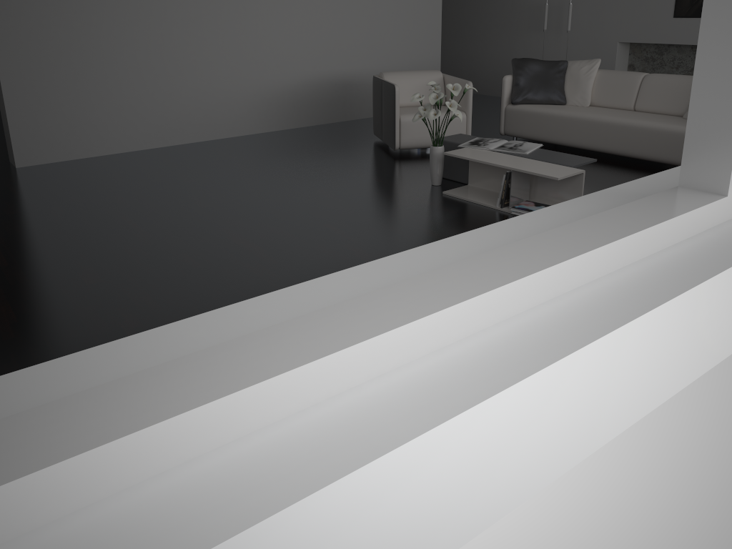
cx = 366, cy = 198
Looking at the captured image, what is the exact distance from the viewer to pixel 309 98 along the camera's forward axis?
7331 millimetres

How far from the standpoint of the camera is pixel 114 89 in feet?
19.7

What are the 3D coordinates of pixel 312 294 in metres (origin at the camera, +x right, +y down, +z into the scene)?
(-0.09, 0.16, 1.07)

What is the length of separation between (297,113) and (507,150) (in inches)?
131

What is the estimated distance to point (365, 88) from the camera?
779cm

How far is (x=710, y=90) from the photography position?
53.7 inches

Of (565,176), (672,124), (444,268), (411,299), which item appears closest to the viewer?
(411,299)

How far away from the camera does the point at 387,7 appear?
7709mm

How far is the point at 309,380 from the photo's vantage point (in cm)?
76

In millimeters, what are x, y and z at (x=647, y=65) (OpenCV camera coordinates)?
(3539, -1681, 7920)

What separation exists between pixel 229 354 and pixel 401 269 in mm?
464

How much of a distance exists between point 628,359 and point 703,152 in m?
0.83

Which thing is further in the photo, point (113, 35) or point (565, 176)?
point (113, 35)

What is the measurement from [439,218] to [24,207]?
294 centimetres

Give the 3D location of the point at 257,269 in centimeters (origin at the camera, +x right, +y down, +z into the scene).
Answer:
(-58, 38, 337)

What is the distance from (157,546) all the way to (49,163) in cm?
591

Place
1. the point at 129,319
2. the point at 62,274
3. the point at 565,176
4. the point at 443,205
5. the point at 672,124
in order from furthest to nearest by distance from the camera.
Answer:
1. the point at 672,124
2. the point at 443,205
3. the point at 565,176
4. the point at 62,274
5. the point at 129,319

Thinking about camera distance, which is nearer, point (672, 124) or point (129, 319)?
point (129, 319)

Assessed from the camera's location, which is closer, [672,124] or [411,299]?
[411,299]

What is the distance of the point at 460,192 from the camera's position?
4642 millimetres

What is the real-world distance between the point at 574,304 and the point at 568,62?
19.2 feet

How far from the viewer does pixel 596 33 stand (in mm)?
8092

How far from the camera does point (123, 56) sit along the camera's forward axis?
597 centimetres
